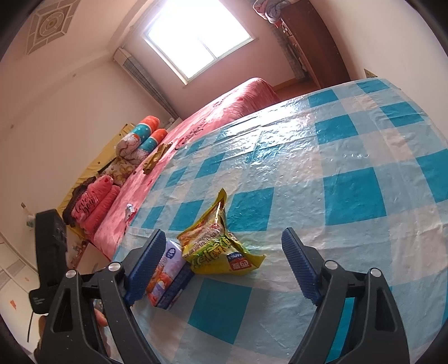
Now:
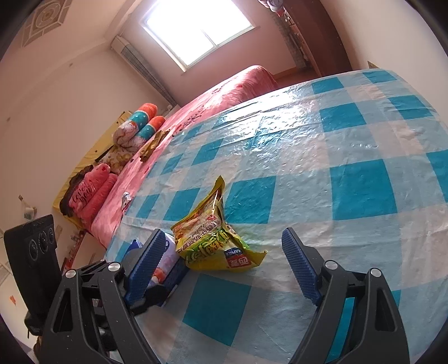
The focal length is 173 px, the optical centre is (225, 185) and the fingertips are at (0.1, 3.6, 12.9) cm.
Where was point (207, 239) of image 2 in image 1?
[211, 245]
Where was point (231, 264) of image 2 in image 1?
[233, 267]
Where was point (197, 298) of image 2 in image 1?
[202, 300]
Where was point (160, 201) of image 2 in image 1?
[165, 212]
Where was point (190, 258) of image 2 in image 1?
[196, 262]
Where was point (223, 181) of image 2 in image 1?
[225, 193]
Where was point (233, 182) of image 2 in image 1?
[235, 193]
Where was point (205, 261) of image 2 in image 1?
[209, 265]
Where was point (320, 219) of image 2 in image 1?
[314, 225]
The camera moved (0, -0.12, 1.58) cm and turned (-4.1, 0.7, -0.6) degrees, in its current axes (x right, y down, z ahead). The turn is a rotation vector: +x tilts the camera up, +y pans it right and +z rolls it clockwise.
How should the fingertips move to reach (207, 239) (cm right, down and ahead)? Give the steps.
In image 1: (211, 245)
Lens distortion: small
With the camera's turn undone = (211, 245) rotated by (4.1, -0.7, 0.6) degrees = (209, 231)
Parallax in y = 231 - 239 = -8 px, too small to triangulate
Estimated depth: about 12.9 cm
Right of the camera: about -1.4 cm
Down from the camera: about 4.2 cm
Offset = (right, down, depth) - fingertips = (-1.4, 4.2, 12.9) - (0.1, 3.6, 12.9) = (-1.5, 0.6, 0.0) cm
Would closing now pinch that exact spot? yes
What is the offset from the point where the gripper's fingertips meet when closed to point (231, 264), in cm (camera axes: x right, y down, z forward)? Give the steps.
In image 1: (233, 267)
Lens distortion: too large to triangulate
Estimated depth: about 12.1 cm
Right of the camera: about 0.4 cm
Down from the camera: about 5.9 cm
Offset = (right, down, depth) - fingertips = (0.4, 5.9, 12.1) - (0.1, 3.6, 12.9) = (0.3, 2.3, -0.8) cm
Would closing now pinch that exact spot? no
